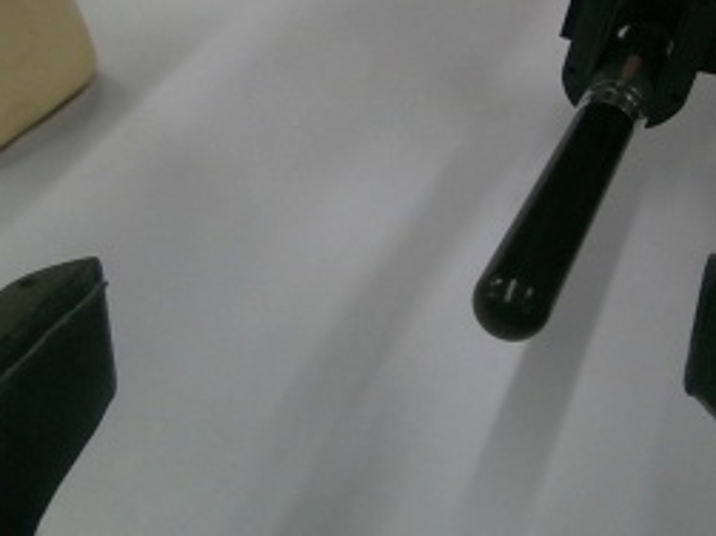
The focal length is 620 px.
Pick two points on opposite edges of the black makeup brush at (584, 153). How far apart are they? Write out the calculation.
Physical span ≈ 1.5 cm
Edge pixels: (561, 142), (614, 169)
Span in the image = √((614 - 561)² + (169 - 142)²) = 59 px
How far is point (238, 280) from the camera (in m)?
0.210
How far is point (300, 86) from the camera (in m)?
0.268
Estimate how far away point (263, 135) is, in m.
0.251
